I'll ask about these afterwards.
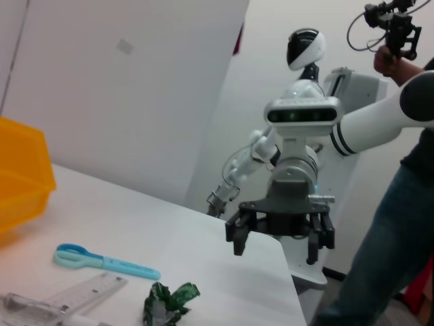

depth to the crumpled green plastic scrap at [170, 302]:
0.41 m
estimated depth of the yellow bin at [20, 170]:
0.49 m
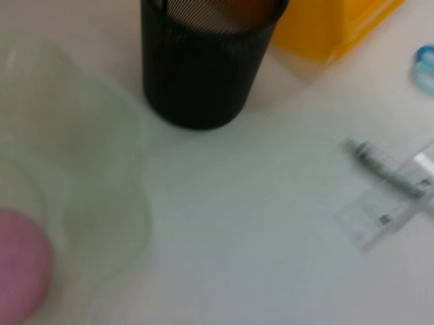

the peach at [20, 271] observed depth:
0.23 m
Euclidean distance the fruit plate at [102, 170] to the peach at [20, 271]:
0.08 m
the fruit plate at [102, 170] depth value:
0.28 m
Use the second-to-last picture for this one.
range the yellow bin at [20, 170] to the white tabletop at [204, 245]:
0.30 m
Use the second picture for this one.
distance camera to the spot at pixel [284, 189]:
0.29 m
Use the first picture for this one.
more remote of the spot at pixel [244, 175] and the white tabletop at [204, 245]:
The spot at pixel [244, 175]
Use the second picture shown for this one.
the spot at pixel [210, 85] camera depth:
0.25 m
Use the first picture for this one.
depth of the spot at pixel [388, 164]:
2.70 m
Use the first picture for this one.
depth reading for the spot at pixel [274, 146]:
1.98 m
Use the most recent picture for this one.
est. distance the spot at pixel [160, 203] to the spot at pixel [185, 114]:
0.06 m
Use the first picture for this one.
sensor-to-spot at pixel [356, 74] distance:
2.02 m
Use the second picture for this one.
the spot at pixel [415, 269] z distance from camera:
0.28 m
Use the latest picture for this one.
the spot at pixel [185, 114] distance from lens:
0.28 m
